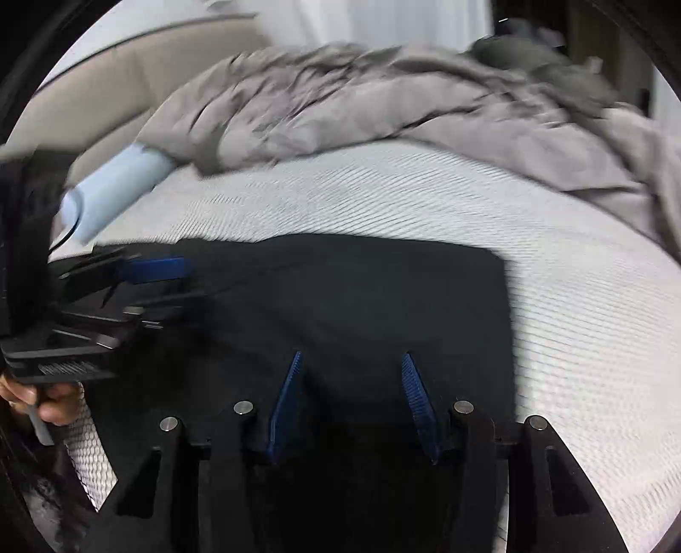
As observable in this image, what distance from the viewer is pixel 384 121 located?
18.20 inches

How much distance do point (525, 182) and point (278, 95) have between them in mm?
572

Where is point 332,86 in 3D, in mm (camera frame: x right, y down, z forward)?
(-38, -478, 464)

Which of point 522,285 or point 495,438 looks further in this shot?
point 522,285

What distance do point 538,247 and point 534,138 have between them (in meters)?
0.296

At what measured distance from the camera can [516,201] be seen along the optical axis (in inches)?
11.08

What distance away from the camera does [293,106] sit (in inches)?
18.05

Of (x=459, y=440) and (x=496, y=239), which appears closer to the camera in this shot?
(x=459, y=440)

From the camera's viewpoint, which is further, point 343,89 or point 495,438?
point 343,89

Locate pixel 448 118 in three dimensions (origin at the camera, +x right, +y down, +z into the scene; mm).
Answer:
(198, -345, 405)

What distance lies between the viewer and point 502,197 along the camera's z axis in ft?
0.944

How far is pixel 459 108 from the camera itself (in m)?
0.409

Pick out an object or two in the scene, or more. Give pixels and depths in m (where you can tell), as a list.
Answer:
- rumpled grey quilted duvet (383,98): 0.440 m
- beige padded headboard (127,81)
- black fabric pants (340,297)
- pale blue rolled pillow (114,187)

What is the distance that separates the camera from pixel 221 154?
1.493ft

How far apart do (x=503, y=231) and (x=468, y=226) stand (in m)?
0.041

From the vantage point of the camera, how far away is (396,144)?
17.07 inches

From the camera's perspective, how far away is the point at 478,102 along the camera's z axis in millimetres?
385
